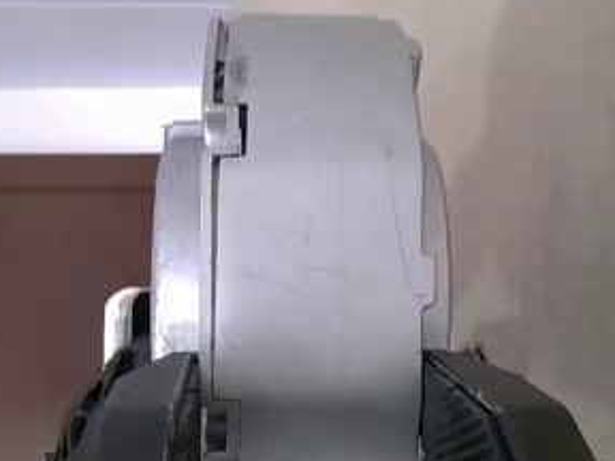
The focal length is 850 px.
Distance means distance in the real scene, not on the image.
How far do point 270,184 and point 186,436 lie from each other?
0.034 meters

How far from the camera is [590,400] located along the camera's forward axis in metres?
0.168

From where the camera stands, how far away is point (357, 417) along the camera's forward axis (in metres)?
0.096

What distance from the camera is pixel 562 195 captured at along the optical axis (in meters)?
0.181

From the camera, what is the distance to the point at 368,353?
9.6 centimetres

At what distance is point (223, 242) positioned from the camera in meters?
0.097

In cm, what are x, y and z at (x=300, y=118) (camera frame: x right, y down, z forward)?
(-0.1, -1.4, 10.5)

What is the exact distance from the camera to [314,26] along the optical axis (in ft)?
0.384

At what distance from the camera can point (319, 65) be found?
0.111 meters

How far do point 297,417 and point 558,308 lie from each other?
10.2cm

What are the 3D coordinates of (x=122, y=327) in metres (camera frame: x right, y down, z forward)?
(-0.061, 0.032, 0.270)

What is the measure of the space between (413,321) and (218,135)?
0.032 m

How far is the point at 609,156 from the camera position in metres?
0.164

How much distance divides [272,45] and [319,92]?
1.1cm

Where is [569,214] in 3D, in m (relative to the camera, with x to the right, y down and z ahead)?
(0.054, -0.003, 0.178)

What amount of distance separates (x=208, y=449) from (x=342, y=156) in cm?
3.9

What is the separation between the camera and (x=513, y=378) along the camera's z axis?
88mm

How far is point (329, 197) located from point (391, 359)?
0.067 ft
